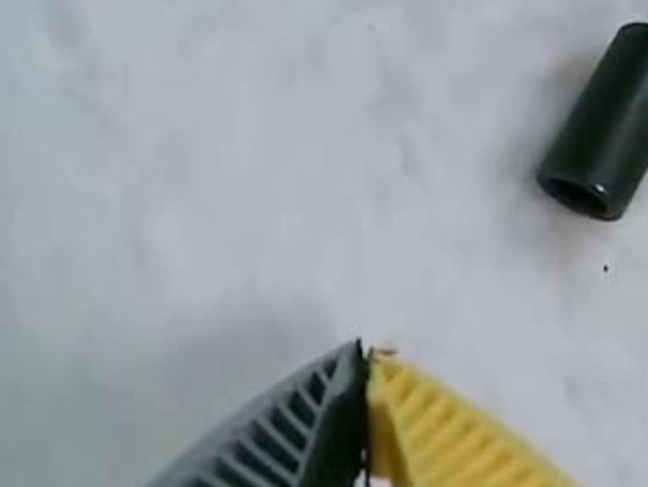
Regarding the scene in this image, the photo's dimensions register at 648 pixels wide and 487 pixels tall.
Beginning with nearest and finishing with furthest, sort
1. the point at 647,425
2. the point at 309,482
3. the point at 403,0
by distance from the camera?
the point at 309,482, the point at 647,425, the point at 403,0

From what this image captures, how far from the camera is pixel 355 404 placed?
12.1 cm

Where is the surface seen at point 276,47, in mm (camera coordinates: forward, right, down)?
(169, -10, -41)

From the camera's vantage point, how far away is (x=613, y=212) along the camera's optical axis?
0.475 feet

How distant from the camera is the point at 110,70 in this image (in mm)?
172

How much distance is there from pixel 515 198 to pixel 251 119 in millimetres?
56

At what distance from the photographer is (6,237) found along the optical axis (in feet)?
0.547

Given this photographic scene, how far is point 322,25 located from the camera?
0.552ft

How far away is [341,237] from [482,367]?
37 millimetres

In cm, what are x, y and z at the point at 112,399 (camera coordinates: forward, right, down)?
(15.6, -3.9, 2.9)

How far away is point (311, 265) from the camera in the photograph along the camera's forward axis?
0.157m

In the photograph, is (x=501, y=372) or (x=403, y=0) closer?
(x=501, y=372)

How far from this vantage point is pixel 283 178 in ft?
0.531

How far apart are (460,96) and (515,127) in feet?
0.042

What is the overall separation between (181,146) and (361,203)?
1.51 inches

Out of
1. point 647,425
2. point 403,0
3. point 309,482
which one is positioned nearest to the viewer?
point 309,482

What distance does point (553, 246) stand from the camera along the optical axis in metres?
0.151

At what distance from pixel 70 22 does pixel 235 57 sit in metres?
0.036

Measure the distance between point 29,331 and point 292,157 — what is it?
6.0 cm

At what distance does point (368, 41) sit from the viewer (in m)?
0.166

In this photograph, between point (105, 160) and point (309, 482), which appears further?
point (105, 160)

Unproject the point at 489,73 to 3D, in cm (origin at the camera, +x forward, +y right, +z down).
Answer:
(16.1, 3.4, -3.5)

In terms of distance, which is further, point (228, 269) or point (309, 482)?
point (228, 269)
